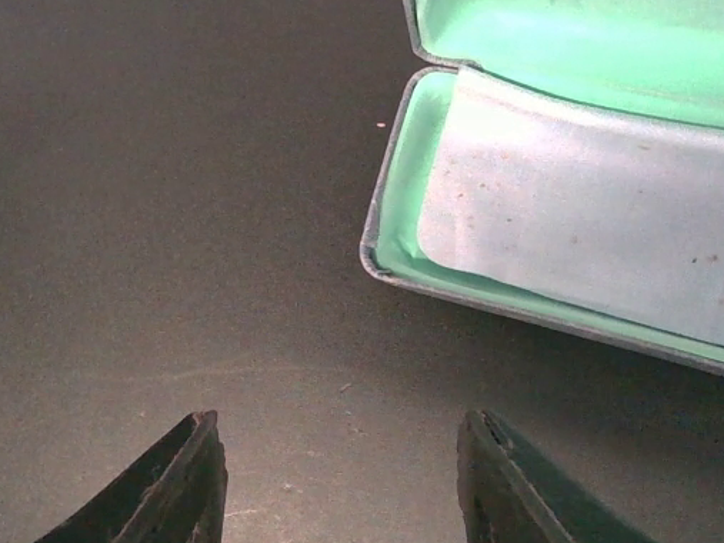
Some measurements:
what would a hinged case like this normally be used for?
It's normally used to store and protect small items.
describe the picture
A wrist-camera view of a dark, slightly marked surface with an open green-lined case at the upper right, a pale sheet lying in it, and two dark gripper fingertips at the bottom.
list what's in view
An open case with a green interior, a pale flat sheet inside it, a dark surface and two dark gripper fingers.
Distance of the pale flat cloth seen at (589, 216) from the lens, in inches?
~6.6 inches
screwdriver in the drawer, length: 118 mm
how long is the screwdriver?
118 mm
